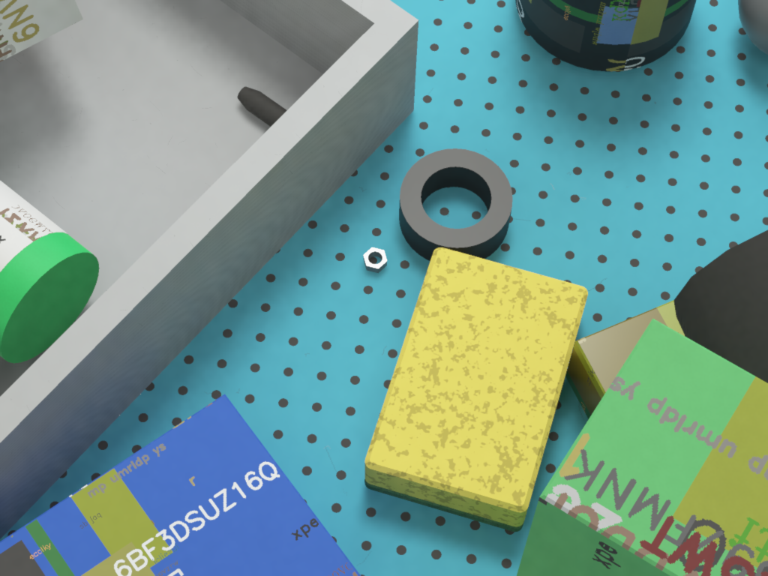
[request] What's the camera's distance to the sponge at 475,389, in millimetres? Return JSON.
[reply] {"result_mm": 727}
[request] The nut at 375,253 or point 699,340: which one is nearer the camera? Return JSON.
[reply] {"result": "point 699,340"}
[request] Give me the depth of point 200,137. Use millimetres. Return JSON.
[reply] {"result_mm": 809}
